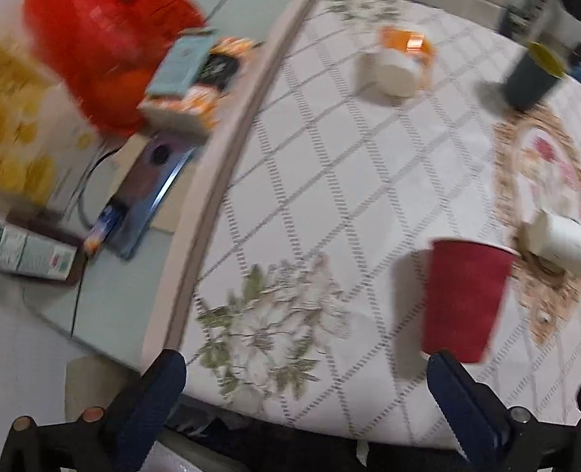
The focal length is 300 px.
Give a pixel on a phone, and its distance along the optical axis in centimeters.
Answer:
[148,193], 32.7 centimeters

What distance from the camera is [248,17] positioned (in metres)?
0.412

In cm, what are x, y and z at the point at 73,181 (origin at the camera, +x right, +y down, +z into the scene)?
(-31.1, -8.6, 33.7)

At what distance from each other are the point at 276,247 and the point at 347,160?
0.126 metres

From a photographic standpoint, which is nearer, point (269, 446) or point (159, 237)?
point (159, 237)

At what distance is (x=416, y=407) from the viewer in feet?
0.817

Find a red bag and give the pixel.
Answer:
(105, 38)

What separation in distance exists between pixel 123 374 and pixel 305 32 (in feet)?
2.774

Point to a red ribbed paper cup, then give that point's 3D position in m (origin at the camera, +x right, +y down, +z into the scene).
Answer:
[465,297], at (0.145, 0.048, 0.212)

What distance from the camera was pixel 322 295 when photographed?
0.288 metres

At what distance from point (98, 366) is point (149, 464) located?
0.259 m

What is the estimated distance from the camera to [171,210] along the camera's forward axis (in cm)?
32.6

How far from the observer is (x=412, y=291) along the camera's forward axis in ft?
0.923

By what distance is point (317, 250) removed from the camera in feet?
0.984

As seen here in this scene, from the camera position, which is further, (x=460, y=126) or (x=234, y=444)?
(x=234, y=444)

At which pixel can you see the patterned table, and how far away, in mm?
(327, 164), 323 mm

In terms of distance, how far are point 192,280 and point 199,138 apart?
17.1cm

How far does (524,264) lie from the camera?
0.275m

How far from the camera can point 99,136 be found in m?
0.349

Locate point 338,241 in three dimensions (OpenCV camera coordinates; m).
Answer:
(0.049, 0.005, 0.301)

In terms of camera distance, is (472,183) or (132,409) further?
(472,183)
